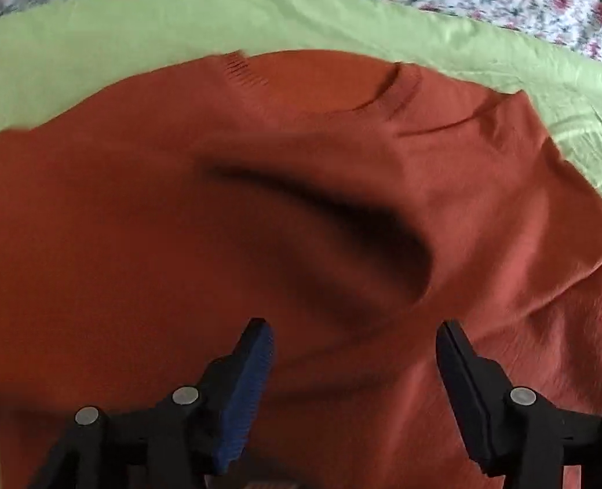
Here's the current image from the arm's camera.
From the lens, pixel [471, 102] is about 30.9 cm away.
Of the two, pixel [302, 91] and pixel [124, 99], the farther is pixel [302, 91].
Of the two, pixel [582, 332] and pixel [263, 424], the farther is pixel [582, 332].
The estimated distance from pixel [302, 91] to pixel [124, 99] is 13.4 cm.
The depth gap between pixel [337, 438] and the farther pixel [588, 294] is 5.9 cm.
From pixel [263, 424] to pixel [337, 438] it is 3.1 cm.
